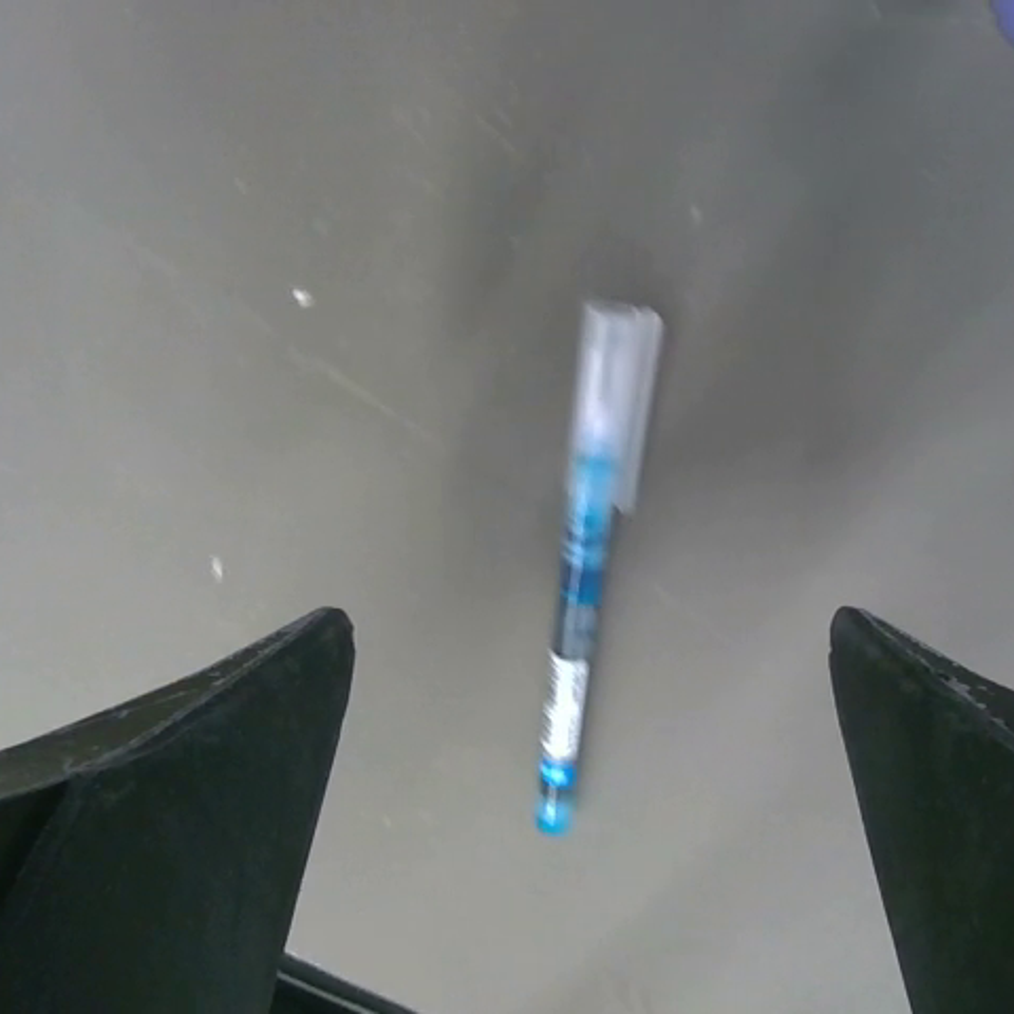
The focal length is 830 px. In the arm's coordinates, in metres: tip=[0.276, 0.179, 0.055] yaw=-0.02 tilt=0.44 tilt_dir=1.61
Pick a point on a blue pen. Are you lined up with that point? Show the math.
Blue pen: at (622, 336)
Where the gripper would land: (595, 534)
Gap right in the picture: about 0.005 m
Gap up in the picture: about 0.044 m
Picture right, in the arm's axes = (cos(yaw), sin(yaw)) = (cos(-0.02), sin(-0.02)) = (1.000, -0.020)
Picture up, in the arm's axes = (-sin(yaw), cos(yaw)) = (0.020, 1.000)
Move = gap right * picture right + gap up * picture up = 0.005 * (1.000, -0.020) + 0.044 * (0.020, 1.000) = (0.006, 0.044) m
New position = tip + move = (0.276, 0.179) + (0.006, 0.044) = (0.282, 0.223) m
Distance to move = sqrt(0.006^2 + 0.044^2) = 0.044 m
Lined up (within 0.02 m)? 0.044 >= 0.02, so no
